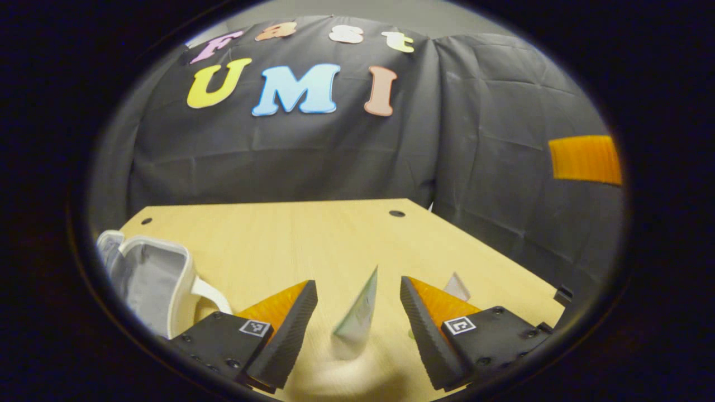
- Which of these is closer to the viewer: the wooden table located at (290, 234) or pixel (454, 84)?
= wooden table located at (290, 234)
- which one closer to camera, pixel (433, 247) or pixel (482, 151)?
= pixel (433, 247)
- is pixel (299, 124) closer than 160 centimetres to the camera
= yes
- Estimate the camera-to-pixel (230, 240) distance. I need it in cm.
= 35
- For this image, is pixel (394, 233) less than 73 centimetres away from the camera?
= yes
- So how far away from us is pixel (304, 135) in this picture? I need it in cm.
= 77
